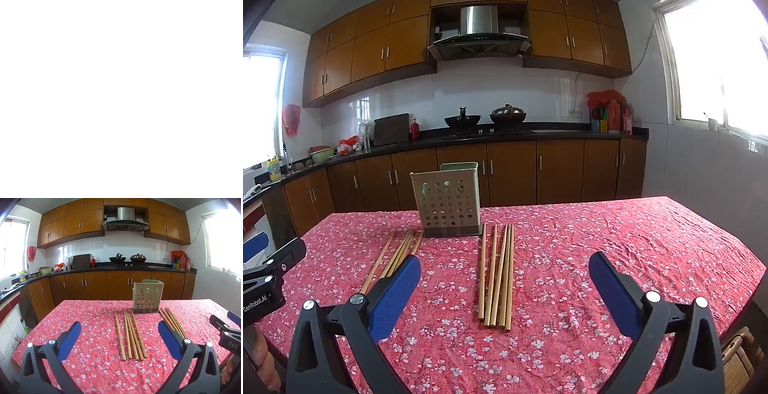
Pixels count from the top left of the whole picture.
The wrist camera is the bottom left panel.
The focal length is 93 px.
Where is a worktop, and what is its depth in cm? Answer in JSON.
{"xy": [90, 371], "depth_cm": 15.4}
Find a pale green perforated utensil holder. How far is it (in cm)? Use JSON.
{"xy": [146, 296], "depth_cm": 38.3}
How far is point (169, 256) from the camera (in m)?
1.890
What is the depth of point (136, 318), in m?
0.370
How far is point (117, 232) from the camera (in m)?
1.661
